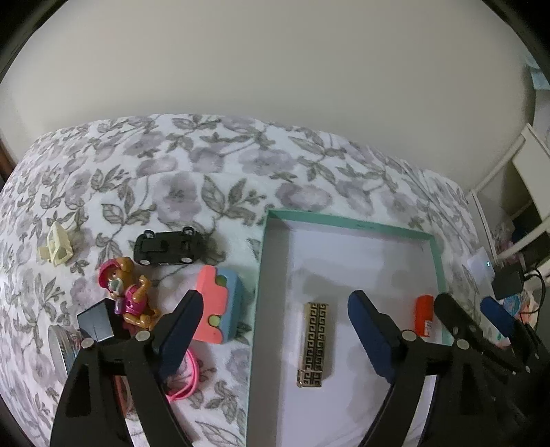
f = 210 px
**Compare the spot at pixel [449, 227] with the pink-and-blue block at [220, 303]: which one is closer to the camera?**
the pink-and-blue block at [220, 303]

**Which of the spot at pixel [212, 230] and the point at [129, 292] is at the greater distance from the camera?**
the spot at pixel [212, 230]

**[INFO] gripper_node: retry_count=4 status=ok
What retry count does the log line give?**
The log line gives a retry count of 4.

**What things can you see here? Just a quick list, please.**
Toy car, pink-and-blue block, colourful figurine, tray, floral cloth, black gripper fingers

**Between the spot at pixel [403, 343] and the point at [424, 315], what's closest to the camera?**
the spot at pixel [403, 343]

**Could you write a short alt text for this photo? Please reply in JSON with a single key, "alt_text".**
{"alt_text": "Black gripper fingers over a floral cloth with small toys and a pale tray with a green rim"}

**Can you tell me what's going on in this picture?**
Black gripper fingers reach over a table covered in a floral cloth, with a few small toys and objects on the left and a shallow tray holding a couple of items on the right.

